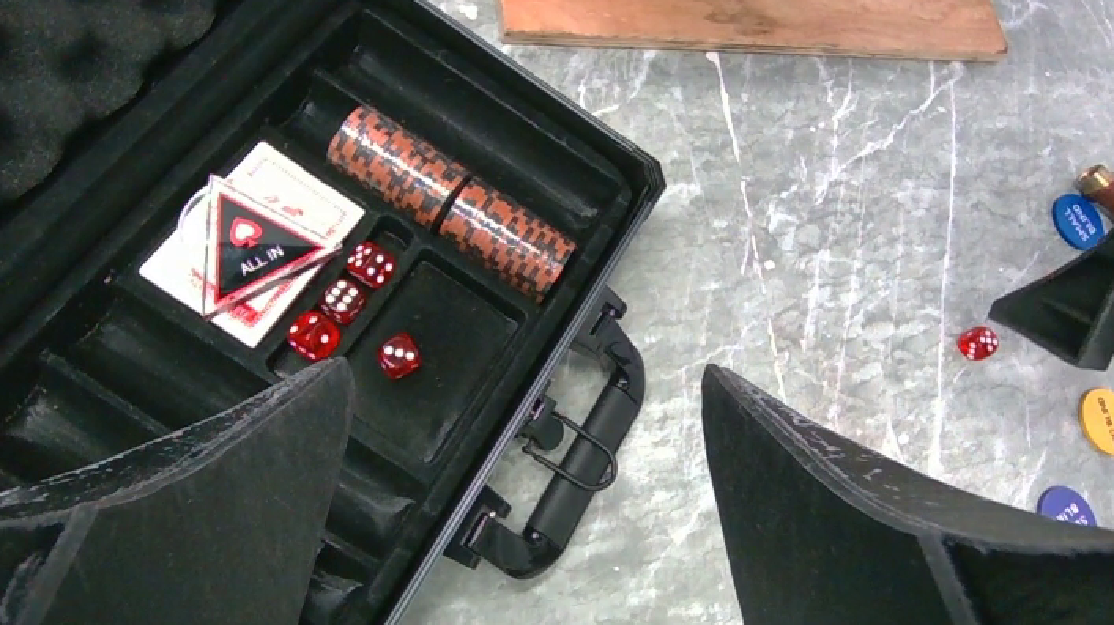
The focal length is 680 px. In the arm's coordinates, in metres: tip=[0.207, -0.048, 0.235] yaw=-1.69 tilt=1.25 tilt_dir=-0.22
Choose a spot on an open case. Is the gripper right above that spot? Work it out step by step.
Open case: at (44, 60)
Going straight down, the gripper lands at: (423, 467)
Offset right in the image: about -0.178 m
Offset up in the image: about 0.155 m
Image right, in the arm's axes = (cos(yaw), sin(yaw)) = (cos(-1.69), sin(-1.69)) = (-0.119, -0.993)
Image up, in the arm's axes = (-sin(yaw), cos(yaw)) = (0.993, -0.119)
Move = offset right * image right + offset up * image up = -0.178 * (-0.119, -0.993) + 0.155 * (0.993, -0.119) = (0.175, 0.158) m
New position = tip + move = (0.207, -0.048) + (0.175, 0.158) = (0.382, 0.110) m
Distance to move = sqrt(0.175^2 + 0.158^2) = 0.236 m
Lined up (within 0.02 m)? 0.236 >= 0.02, so no
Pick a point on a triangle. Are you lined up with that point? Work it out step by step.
Triangle: at (259, 249)
Going straight down, the gripper lands at: (423, 467)
Offset right in the image: about -0.087 m
Offset up in the image: about 0.096 m
Image right, in the arm's axes = (cos(yaw), sin(yaw)) = (cos(-1.69), sin(-1.69)) = (-0.119, -0.993)
Image up, in the arm's axes = (-sin(yaw), cos(yaw)) = (0.993, -0.119)
Move = offset right * image right + offset up * image up = -0.087 * (-0.119, -0.993) + 0.096 * (0.993, -0.119) = (0.106, 0.075) m
New position = tip + move = (0.207, -0.048) + (0.106, 0.075) = (0.313, 0.027) m
Distance to move = sqrt(0.106^2 + 0.075^2) = 0.130 m
Lined up (within 0.02 m)? 0.130 >= 0.02, so no
